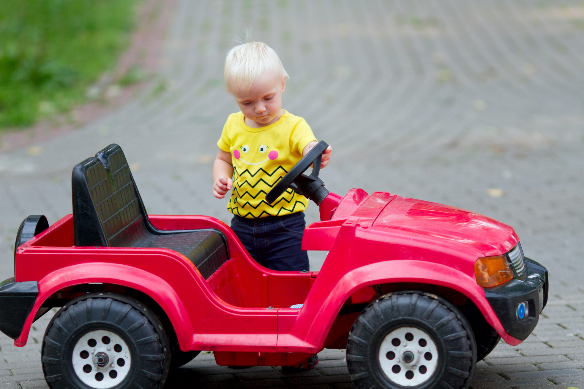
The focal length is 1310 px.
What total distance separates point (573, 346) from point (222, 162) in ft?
6.56

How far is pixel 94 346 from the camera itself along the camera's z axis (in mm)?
5066

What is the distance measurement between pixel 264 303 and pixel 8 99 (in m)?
14.2

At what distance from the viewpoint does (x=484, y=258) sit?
188 inches

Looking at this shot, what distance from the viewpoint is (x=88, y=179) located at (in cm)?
526

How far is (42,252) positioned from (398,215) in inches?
55.7

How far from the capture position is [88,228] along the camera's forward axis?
528 centimetres

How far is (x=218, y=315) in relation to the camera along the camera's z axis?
5082 mm

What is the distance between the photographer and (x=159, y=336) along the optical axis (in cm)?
501

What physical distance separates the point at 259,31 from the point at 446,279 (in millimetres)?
19527

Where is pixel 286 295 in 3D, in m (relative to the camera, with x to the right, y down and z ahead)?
(-0.02, 0.48, 6.17)

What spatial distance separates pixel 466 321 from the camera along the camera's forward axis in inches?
187

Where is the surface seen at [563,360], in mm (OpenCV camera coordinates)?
(1293, 790, 6250)

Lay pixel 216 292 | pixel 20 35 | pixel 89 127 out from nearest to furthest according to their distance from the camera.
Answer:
pixel 216 292 → pixel 89 127 → pixel 20 35

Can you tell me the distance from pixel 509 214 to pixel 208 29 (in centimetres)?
1477

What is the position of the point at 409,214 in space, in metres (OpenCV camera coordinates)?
(0.48, 0.08, 5.31)

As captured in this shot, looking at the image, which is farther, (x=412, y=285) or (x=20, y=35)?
(x=20, y=35)

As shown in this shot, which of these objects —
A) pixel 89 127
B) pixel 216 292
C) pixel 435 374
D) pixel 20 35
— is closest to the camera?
pixel 435 374

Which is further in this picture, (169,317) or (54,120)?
(54,120)

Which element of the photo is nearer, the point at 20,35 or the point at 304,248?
the point at 304,248

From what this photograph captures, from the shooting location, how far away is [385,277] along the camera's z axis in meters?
4.75

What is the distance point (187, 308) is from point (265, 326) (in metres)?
0.31

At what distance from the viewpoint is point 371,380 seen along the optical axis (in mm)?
4801
